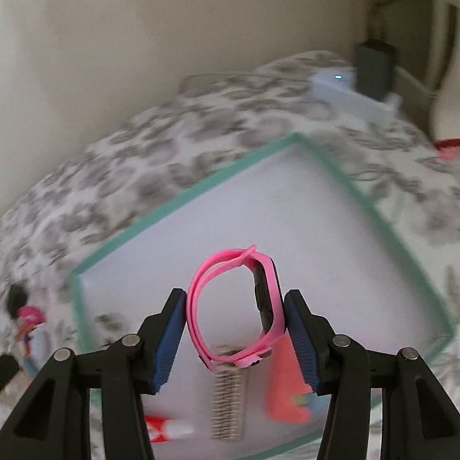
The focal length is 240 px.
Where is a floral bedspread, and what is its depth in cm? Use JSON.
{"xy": [181, 140], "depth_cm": 30.6}
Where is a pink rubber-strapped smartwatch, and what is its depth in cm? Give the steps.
Location: (269, 302)
Endpoints: (186, 316), (282, 300)
Apparent size = sqrt((282 - 186)^2 + (316 - 300)^2) = 97 px
Physical size ≈ 4.6 cm
Distance = focal length * physical size / apparent size = 240 * 4.6 / 97 = 11.4 cm
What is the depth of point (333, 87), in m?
0.241
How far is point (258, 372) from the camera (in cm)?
16.5
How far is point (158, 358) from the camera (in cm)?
7.2
